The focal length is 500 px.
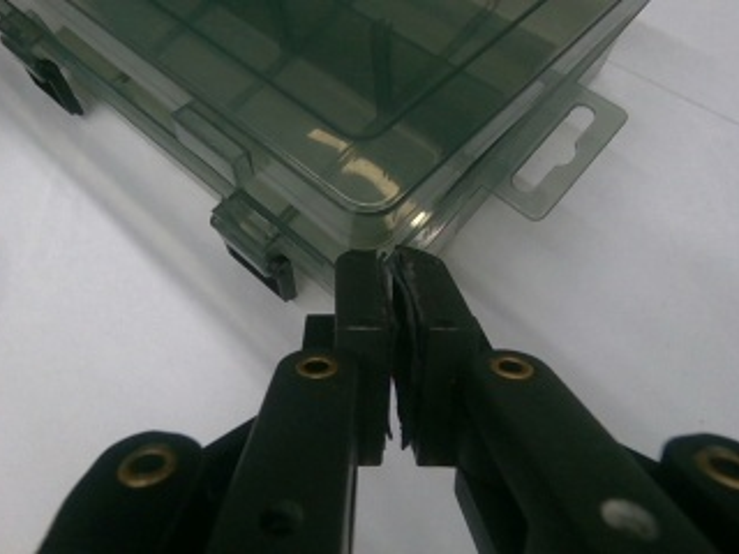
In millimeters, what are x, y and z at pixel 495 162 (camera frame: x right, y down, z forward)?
(31, -29, 128)

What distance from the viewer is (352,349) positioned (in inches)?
3.06

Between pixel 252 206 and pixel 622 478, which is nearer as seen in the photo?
pixel 622 478

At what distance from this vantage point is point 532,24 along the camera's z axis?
0.611 feet

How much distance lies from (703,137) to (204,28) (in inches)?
7.37

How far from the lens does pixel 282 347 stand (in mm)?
153

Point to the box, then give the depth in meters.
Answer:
(354, 70), 0.183 meters

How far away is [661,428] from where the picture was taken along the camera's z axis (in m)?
0.139

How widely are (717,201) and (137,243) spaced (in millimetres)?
189

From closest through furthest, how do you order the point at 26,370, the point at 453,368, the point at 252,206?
1. the point at 453,368
2. the point at 252,206
3. the point at 26,370

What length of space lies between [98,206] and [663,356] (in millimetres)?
190

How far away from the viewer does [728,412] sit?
0.458ft

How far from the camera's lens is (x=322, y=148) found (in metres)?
0.175

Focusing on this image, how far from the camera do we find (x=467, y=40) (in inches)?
7.35

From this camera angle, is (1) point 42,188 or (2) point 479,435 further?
(1) point 42,188

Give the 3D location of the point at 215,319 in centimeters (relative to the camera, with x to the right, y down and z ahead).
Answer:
(-4.9, 1.4, 15.8)

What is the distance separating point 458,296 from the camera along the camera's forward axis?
3.42 inches

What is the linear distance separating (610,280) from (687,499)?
4.20 inches
